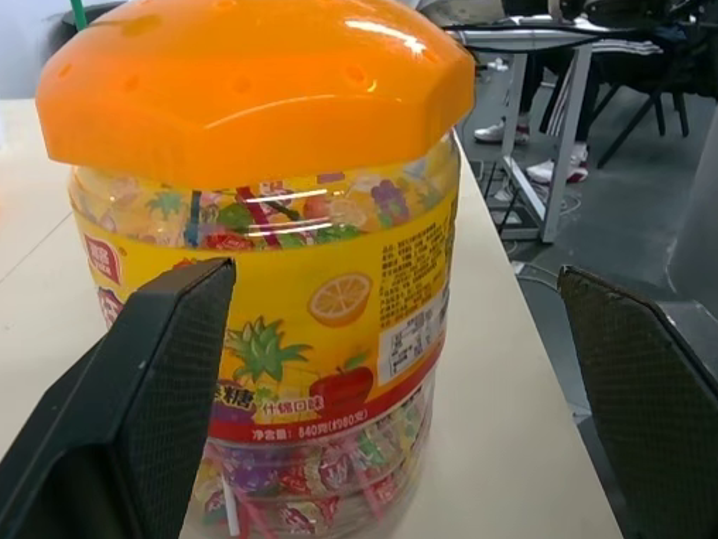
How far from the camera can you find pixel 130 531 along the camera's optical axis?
64 millimetres

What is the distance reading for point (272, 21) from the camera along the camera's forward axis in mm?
127

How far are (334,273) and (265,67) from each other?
1.99 inches

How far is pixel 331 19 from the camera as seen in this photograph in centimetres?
13.1

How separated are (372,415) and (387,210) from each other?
6.8 cm

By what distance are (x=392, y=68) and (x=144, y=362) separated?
0.293ft

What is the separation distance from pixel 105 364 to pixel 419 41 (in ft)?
0.355

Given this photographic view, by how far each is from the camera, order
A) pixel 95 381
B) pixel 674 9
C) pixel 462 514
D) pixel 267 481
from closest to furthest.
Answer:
pixel 95 381
pixel 267 481
pixel 462 514
pixel 674 9

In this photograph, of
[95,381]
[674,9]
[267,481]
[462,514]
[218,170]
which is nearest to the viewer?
[95,381]

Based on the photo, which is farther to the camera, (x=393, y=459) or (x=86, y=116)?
(x=393, y=459)

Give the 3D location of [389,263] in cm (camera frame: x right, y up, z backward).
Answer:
(0.8, 0.2, -14.7)

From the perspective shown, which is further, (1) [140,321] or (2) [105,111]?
(2) [105,111]

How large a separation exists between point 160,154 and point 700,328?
103 mm

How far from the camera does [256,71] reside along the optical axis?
0.116 meters

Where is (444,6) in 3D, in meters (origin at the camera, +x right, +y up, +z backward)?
(0.072, 0.222, -0.462)

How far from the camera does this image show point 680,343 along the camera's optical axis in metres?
0.070

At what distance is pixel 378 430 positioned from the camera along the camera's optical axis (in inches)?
7.39

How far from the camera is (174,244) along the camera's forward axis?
13.0 cm

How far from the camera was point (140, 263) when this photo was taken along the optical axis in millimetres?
136

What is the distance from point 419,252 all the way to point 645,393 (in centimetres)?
8.4

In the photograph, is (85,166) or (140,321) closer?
(140,321)

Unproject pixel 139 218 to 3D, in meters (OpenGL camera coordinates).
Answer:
(-0.053, 0.012, -0.133)

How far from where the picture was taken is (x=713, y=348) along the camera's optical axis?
68mm
